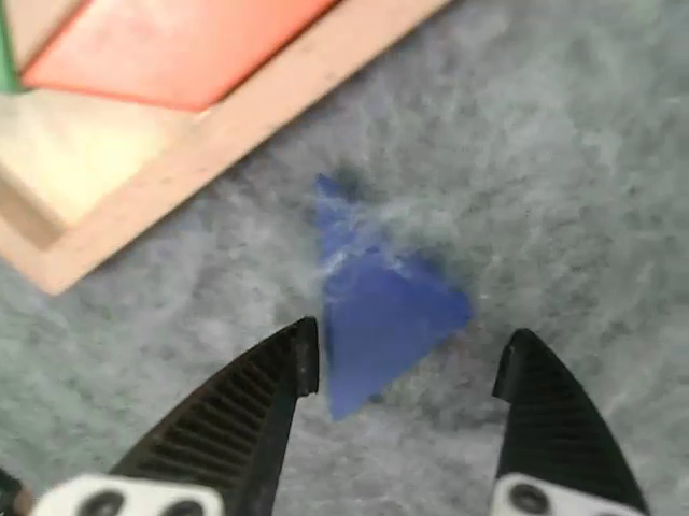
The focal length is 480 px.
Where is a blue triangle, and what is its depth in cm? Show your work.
Location: (391, 309)
Edges: (325, 297), (456, 289)
Size in the image = √((456 - 325)² + (297 - 289)²) = 131 px
Physical size ≈ 3.1 cm
Distance from the camera = focal length × physical size / size in the image = 480 × 3.1 / 131 = 11.4 cm
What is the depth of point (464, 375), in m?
0.129
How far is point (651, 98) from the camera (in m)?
0.091
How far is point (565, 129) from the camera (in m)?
0.095
